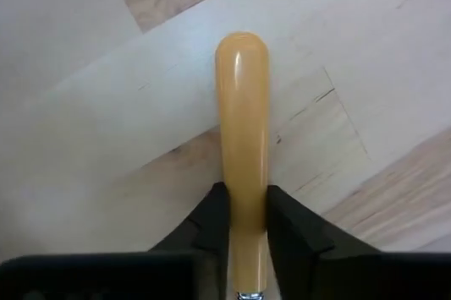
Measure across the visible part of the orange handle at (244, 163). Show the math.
Physical span ≈ 1.5 cm
Edge pixels: (222, 163), (266, 163)
Span in the image = 266 − 222 = 44 px
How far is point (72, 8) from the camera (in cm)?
9.2
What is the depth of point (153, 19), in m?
0.09
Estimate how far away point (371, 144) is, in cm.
9.8
